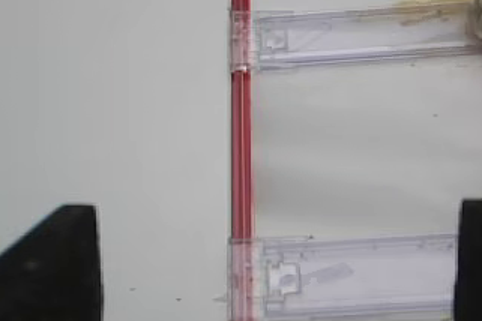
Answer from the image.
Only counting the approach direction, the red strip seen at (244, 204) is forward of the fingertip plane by 20.9 centimeters.
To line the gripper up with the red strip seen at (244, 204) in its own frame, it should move 1.3 centimeters to the left and 11.5 centimeters down.
